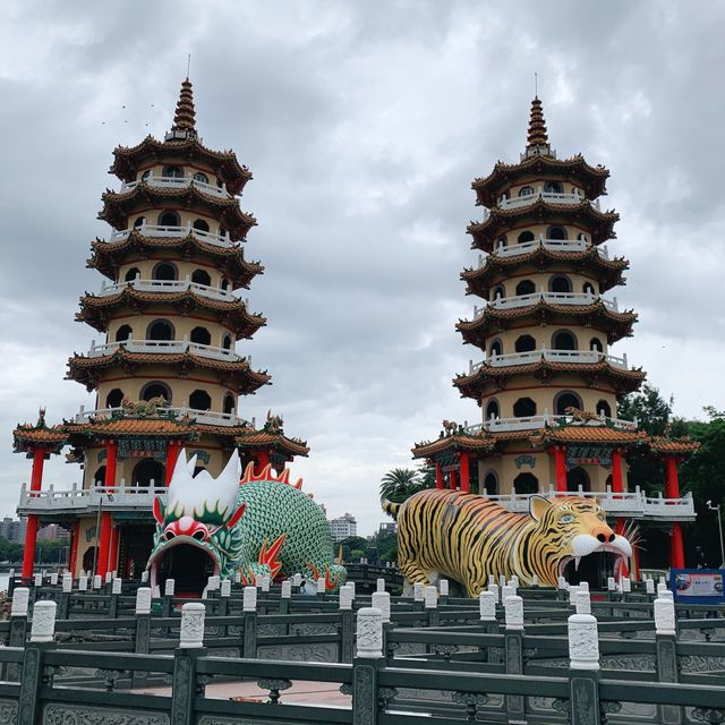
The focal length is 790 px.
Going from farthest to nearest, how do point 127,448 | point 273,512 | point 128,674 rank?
point 127,448 > point 273,512 > point 128,674

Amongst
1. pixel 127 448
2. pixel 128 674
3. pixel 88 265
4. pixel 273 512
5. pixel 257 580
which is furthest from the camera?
pixel 88 265

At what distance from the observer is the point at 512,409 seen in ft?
107

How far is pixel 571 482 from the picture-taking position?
104ft

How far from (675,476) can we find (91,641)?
26.2m

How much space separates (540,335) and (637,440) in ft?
19.8

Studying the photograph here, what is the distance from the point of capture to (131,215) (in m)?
34.8

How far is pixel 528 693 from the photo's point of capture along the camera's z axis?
520 cm

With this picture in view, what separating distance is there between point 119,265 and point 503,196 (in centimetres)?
1747

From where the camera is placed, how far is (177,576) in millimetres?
23391

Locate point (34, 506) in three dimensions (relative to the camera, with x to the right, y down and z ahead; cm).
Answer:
(-1195, 526, 2891)

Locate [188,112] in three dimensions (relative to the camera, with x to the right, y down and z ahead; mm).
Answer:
(-8291, -11910, 37812)

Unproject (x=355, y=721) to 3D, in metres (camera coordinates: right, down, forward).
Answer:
(-0.05, 2.51, 5.55)

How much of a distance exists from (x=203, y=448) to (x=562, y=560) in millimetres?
16483

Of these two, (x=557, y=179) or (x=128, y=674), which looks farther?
(x=557, y=179)

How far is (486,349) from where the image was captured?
116ft

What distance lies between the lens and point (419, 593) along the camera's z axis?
14383mm

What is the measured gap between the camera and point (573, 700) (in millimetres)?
5039

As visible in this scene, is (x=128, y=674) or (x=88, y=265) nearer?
(x=128, y=674)

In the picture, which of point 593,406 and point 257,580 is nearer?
point 257,580

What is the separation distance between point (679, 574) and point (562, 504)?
3.21 metres

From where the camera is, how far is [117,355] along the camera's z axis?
3005 centimetres

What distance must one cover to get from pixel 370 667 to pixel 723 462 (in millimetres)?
35776
